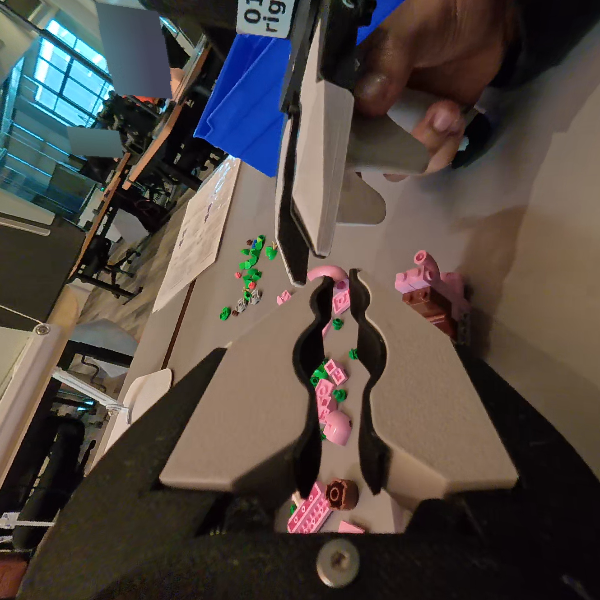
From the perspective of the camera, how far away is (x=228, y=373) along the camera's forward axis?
0.293ft

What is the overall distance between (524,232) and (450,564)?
179mm

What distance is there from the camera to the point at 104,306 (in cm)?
531.9

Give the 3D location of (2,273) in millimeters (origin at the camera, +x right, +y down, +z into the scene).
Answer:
(-310, -26, 435)

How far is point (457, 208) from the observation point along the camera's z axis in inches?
8.68

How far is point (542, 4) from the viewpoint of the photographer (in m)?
0.173

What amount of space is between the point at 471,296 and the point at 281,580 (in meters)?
0.173

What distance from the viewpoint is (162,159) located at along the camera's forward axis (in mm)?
2444

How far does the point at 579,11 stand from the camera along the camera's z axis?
176 mm

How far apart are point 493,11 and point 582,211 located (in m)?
0.110

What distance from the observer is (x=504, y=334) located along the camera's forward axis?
0.537 feet

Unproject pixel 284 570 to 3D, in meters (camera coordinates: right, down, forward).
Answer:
(-0.002, 0.037, 0.048)

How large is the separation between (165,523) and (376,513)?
0.499 feet

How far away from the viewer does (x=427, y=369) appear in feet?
0.278

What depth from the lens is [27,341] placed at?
0.404 metres

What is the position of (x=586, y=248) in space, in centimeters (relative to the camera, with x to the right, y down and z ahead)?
(13.1, -2.3, 15.0)
